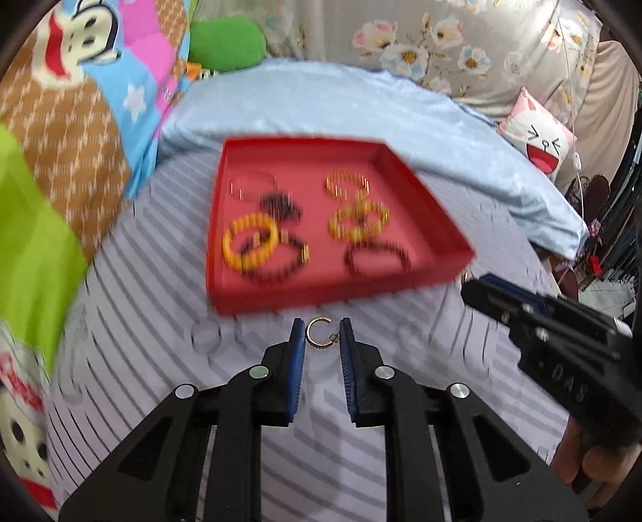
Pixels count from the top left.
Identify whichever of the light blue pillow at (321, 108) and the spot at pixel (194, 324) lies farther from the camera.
the light blue pillow at (321, 108)
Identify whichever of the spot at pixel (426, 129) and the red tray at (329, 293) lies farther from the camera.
the spot at pixel (426, 129)
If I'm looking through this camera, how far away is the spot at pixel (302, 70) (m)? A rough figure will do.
approximately 0.73 m
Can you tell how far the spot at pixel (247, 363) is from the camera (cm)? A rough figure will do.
approximately 17 cm
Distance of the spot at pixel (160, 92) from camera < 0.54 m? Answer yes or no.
yes
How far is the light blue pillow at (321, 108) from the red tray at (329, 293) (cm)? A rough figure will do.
approximately 42 cm
